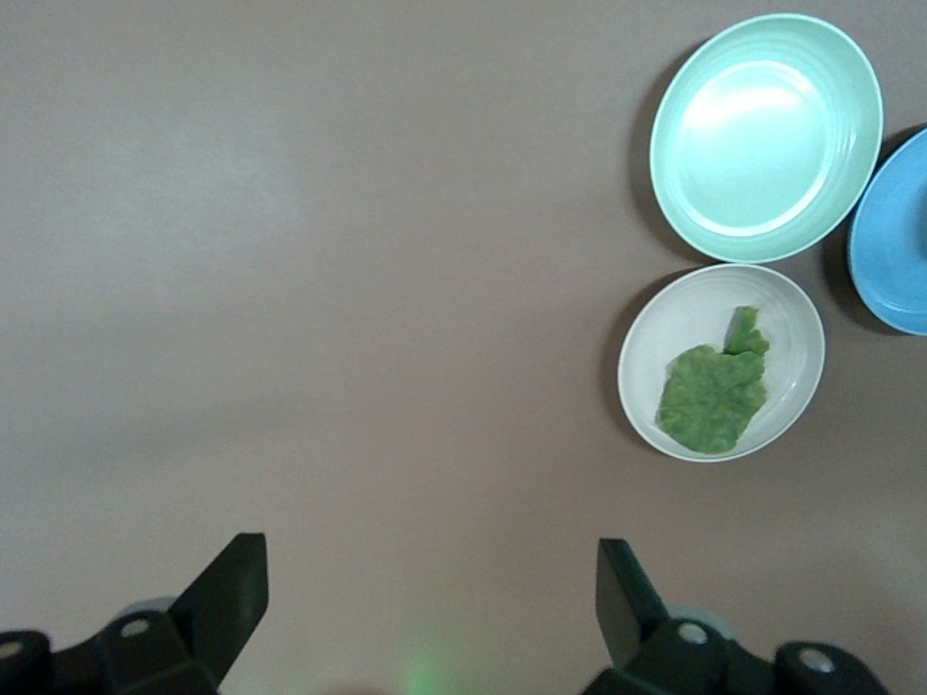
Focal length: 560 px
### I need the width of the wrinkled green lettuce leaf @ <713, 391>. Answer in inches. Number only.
5.2

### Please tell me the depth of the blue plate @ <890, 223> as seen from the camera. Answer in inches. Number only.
20.2

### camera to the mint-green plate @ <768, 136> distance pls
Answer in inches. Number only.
19.2

